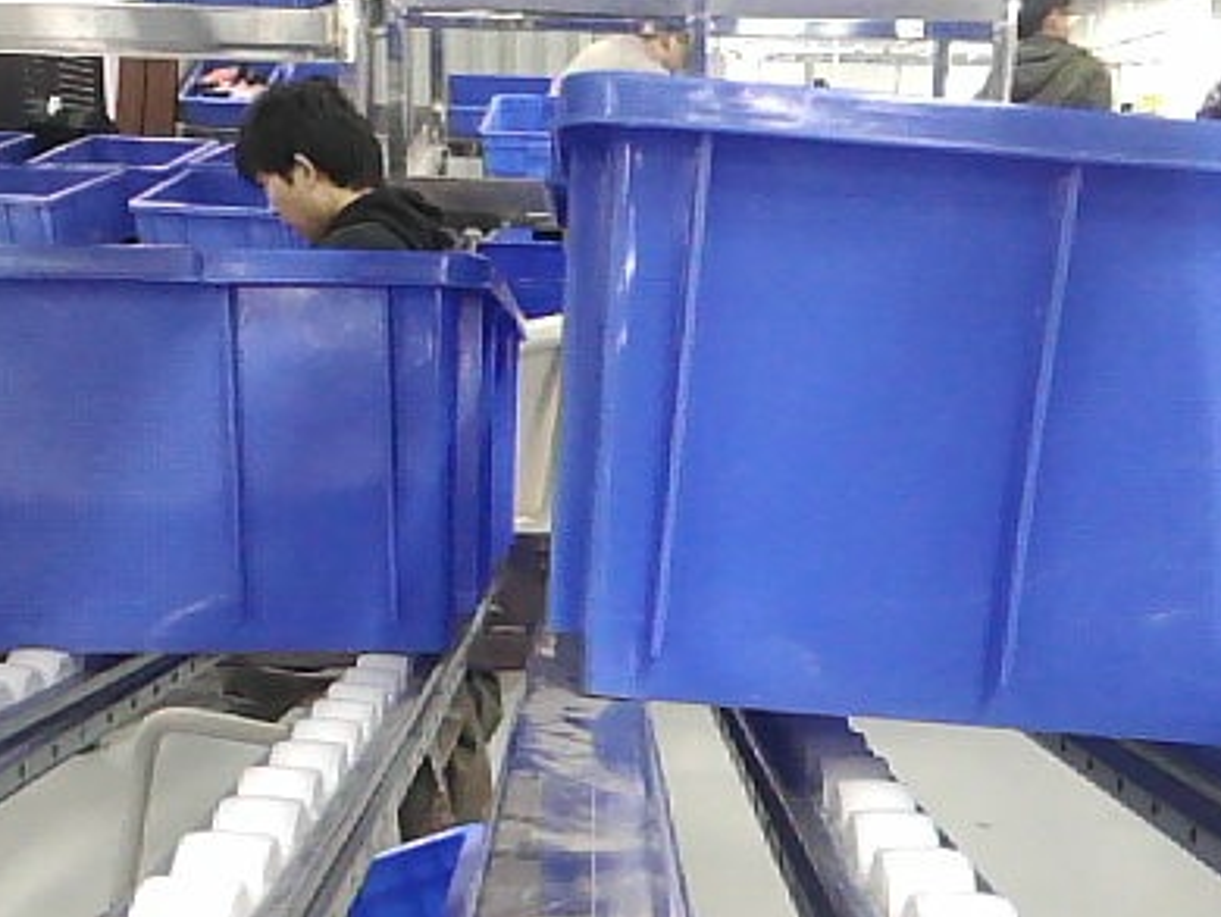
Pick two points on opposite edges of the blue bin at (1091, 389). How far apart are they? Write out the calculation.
True span: about 17.7 cm
Endpoints: (1065, 732), (1113, 117)
Apparent span = sqrt((1113 - 1065)^2 + (732 - 117)^2) = 617 px
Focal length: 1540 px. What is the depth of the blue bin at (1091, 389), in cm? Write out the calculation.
Distance = focal length * true span / apparent span = 1540 * 17.7 / 617 = 44.2 cm
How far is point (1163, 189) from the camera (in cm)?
41.6
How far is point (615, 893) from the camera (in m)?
0.330
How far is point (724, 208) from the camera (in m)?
0.419
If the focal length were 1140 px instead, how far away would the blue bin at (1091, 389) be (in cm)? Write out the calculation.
Distance = focal length * true span / apparent span = 1140 * 17.7 / 617 = 32.7 cm
